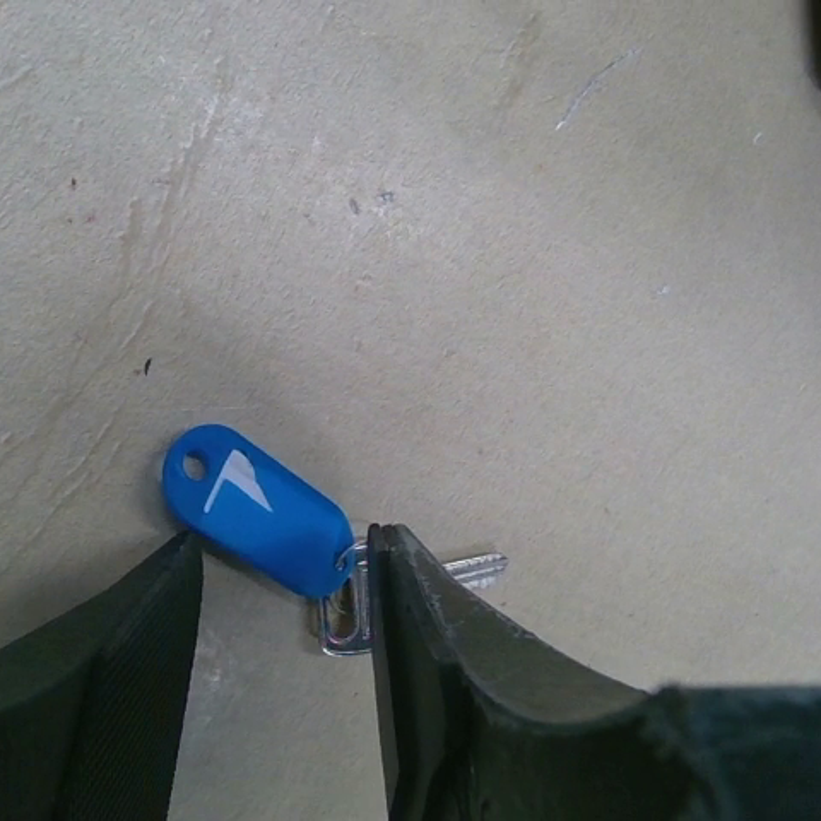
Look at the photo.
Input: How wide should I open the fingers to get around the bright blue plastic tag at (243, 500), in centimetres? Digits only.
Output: 1.9
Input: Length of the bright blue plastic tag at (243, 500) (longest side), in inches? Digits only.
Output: 1.8
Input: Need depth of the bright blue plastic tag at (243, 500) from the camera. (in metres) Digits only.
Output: 0.144
